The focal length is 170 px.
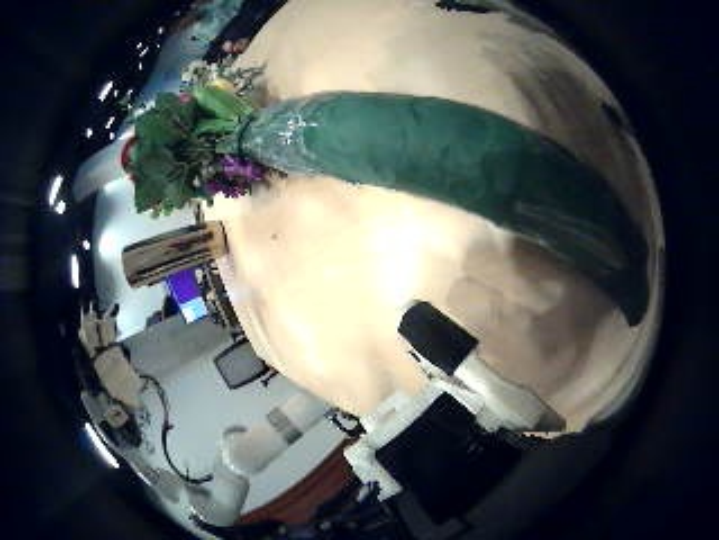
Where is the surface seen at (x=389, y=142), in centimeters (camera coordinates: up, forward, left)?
(3.7, 4.4, -1.1)

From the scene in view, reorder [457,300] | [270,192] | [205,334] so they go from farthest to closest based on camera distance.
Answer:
[205,334] → [270,192] → [457,300]

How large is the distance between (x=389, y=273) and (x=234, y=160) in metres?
0.143

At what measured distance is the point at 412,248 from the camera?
0.096 metres

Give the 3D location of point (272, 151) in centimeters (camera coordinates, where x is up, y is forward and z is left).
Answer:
(6.1, 7.5, 4.4)

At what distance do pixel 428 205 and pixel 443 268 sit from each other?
35 mm

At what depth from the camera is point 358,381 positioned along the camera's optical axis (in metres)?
0.177

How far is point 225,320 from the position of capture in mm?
1088

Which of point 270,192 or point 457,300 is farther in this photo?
point 270,192

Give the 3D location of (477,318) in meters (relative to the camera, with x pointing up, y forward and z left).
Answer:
(-0.030, 0.082, -0.071)

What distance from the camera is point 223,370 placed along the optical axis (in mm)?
1312

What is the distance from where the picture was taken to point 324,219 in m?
0.132

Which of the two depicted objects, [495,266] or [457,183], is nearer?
[457,183]

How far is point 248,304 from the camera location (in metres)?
0.393

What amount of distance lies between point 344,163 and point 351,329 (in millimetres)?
135

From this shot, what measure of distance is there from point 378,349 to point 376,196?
12.2 cm

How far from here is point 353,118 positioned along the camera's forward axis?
0.151 feet

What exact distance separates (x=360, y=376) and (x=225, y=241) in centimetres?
43.2

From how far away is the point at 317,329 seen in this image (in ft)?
0.631

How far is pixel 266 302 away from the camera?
0.283 m

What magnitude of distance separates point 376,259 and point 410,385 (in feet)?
0.387

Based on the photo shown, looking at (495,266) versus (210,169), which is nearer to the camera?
(495,266)

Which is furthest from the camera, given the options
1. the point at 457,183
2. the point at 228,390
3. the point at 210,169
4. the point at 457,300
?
the point at 228,390
